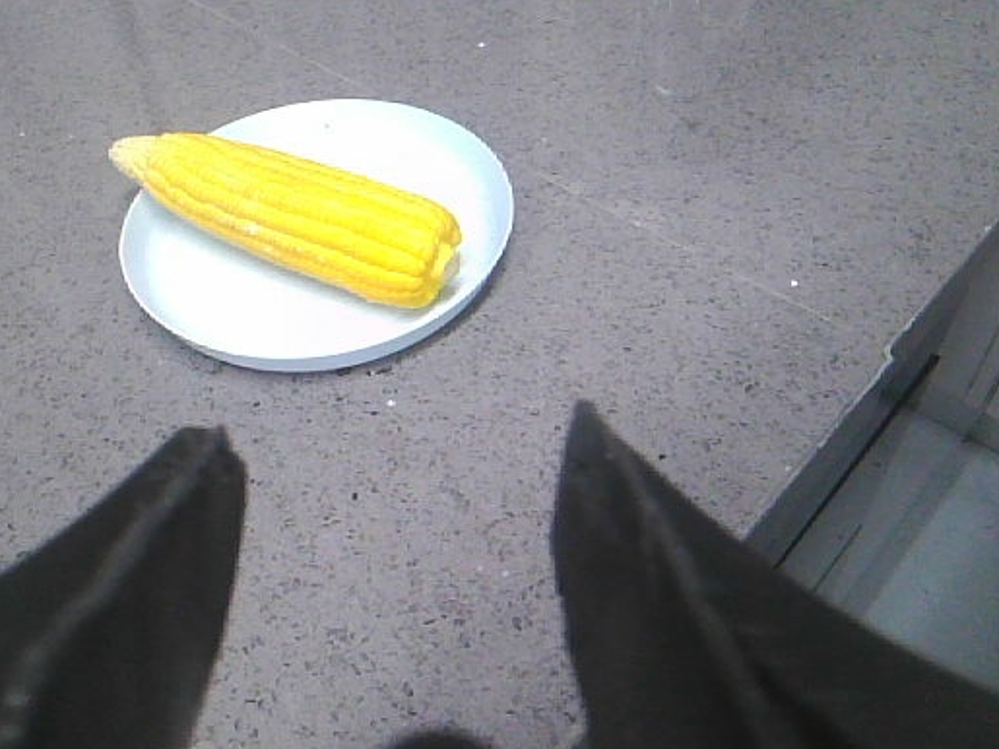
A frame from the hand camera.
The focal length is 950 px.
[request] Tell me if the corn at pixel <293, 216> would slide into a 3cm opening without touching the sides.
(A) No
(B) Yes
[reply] A
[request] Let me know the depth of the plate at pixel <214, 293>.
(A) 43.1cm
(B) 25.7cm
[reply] A
